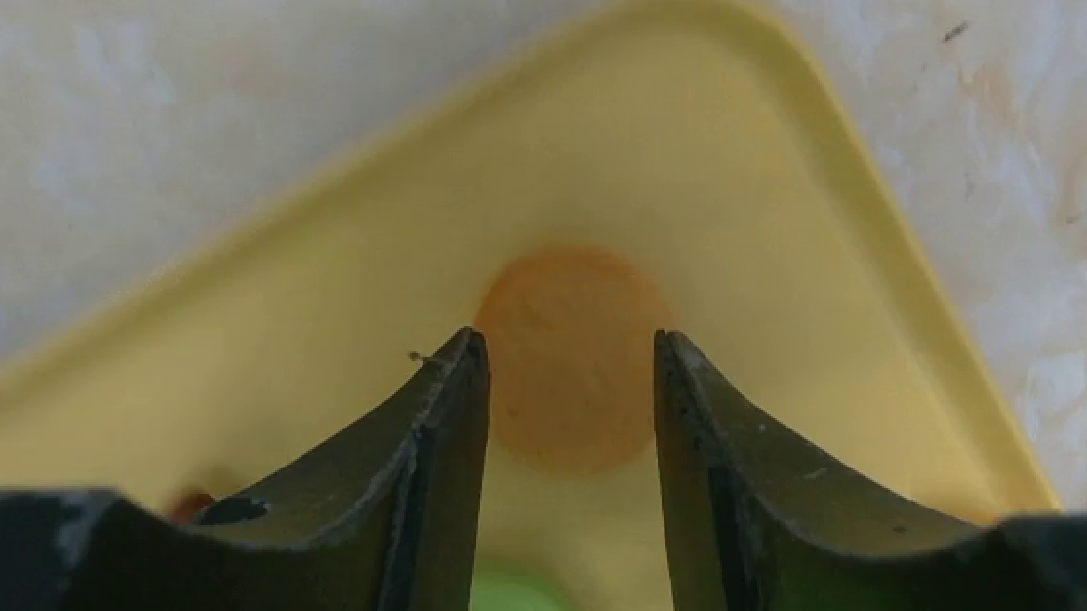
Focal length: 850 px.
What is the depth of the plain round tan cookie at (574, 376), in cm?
16.9
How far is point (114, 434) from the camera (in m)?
0.154
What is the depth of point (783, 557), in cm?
5.6
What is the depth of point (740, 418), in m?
0.098
